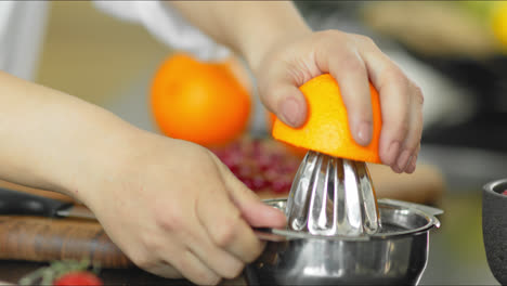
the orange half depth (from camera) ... 64.7 cm.
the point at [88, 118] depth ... 65.0 cm.
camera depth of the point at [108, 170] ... 62.2 cm.
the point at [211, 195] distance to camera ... 59.8 cm.
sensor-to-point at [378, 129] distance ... 65.5 cm.
